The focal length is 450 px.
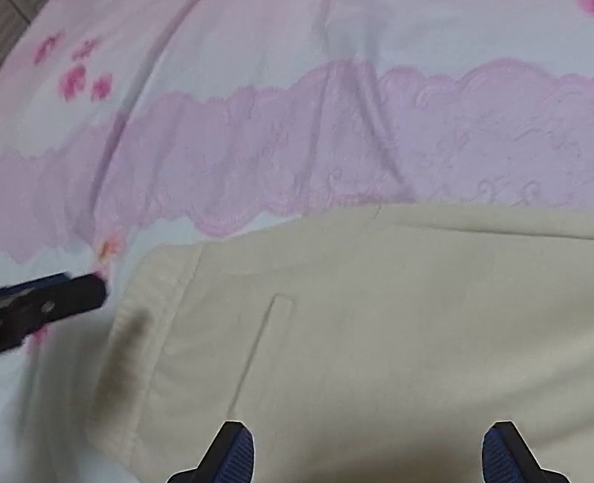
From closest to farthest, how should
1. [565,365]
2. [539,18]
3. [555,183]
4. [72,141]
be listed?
[565,365], [555,183], [539,18], [72,141]

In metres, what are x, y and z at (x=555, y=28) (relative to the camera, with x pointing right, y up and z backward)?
(0.184, 0.169, -0.271)

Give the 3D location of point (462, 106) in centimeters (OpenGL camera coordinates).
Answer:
(10.7, 9.4, -27.8)

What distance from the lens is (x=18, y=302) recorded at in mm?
211

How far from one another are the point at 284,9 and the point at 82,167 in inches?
9.55

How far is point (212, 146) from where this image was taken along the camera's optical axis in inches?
13.87

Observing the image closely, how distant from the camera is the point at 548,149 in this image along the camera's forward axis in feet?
0.807

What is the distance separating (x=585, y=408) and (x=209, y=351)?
0.216 m

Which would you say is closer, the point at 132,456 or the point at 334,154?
the point at 132,456

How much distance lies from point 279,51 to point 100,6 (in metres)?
0.396

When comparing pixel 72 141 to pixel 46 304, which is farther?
pixel 72 141

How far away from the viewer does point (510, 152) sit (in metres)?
0.256

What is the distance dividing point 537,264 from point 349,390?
0.127 meters

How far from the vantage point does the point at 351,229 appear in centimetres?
27.6

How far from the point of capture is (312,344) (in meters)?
0.252

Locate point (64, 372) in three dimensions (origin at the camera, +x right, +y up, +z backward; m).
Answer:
(-0.201, -0.101, -0.333)

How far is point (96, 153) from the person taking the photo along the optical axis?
411mm

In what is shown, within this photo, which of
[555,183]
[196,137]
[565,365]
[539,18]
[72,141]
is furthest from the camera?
[72,141]

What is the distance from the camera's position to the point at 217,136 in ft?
1.162

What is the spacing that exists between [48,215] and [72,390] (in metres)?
0.187

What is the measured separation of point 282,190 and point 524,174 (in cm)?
16.0

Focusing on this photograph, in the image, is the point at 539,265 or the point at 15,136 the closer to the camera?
the point at 539,265

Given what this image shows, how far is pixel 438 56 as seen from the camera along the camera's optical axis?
299 mm
